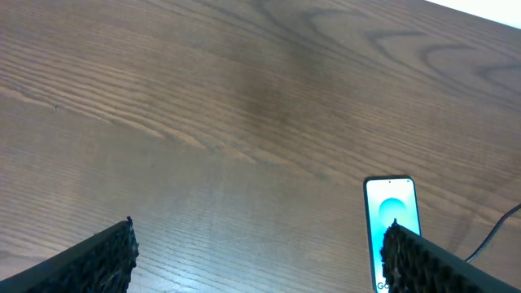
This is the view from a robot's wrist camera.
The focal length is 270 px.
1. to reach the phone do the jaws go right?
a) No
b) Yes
b
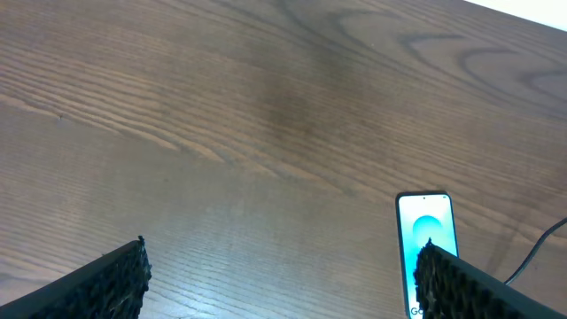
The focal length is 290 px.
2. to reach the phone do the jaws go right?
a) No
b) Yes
b
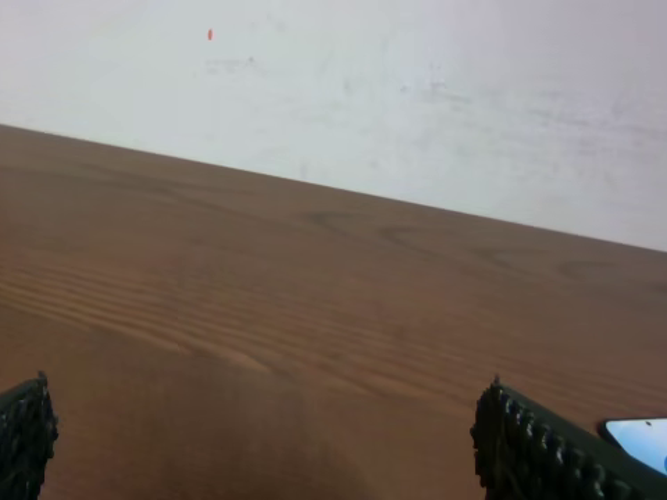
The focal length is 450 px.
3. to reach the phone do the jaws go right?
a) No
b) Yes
b
